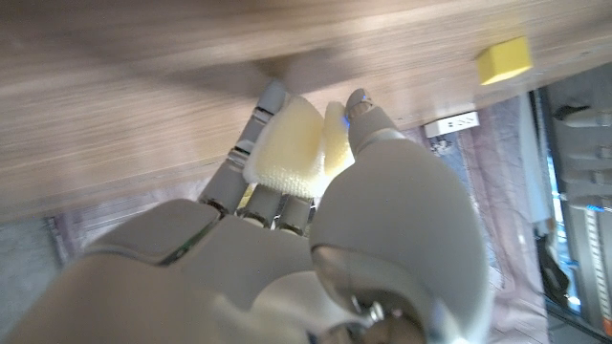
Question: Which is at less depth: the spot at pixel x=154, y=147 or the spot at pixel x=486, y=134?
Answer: The spot at pixel x=154, y=147 is closer to the camera.

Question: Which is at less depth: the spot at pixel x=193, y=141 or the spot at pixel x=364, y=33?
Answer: The spot at pixel x=364, y=33 is closer to the camera.

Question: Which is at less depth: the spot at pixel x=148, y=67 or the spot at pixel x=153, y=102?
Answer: The spot at pixel x=148, y=67 is closer to the camera.

